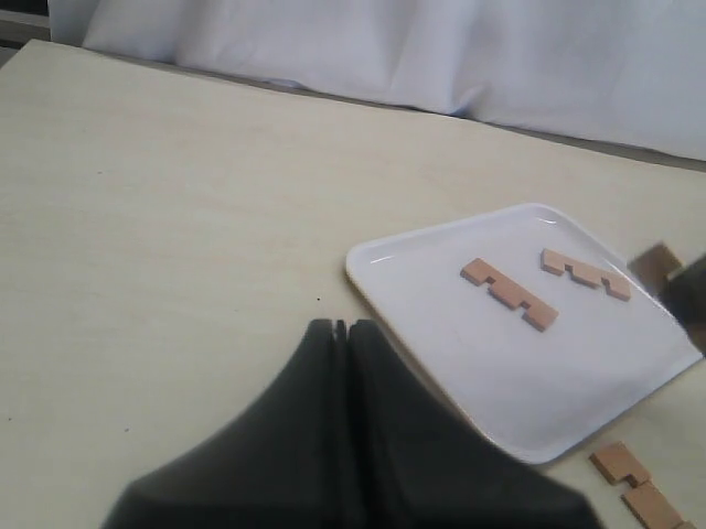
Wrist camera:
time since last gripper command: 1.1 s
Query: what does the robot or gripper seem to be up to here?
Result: it seems to be handling or sorting small notched pieces around a tray.
Query: Tell me by how much pixel x=107, y=24 is farther from the camera than the tray seen at x=441, y=298. Report lengths in centimeters. Answer in JSON.
Result: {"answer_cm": 20.3}
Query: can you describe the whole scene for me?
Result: a white tray with rounded corners sits on a pale wooden table, with two brownish notched pieces lying in it and another outside it near the bottom right corner. dark gripper fingers poke in from the bottom edge, and something dark and blurry shows at the right edge. pale fabric hangs along the back.
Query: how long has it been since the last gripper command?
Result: it's been 1.1 s since the last gripper command.
Query: I want to know how far pixel x=175, y=172 is from the camera. Report lengths in centimeters. Answer in JSON.
Result: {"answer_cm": 46.6}
Query: What's the 3D distance the tray seen at x=441, y=298 to pixel x=693, y=354 in centimeters? Answer in JSON.
Result: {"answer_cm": 19.2}
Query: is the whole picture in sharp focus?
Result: no, the gripper looks blurry
Query: Check: pixel x=693, y=354 nearer than 20 centimeters to camera? Answer in JSON.
Result: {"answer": false}
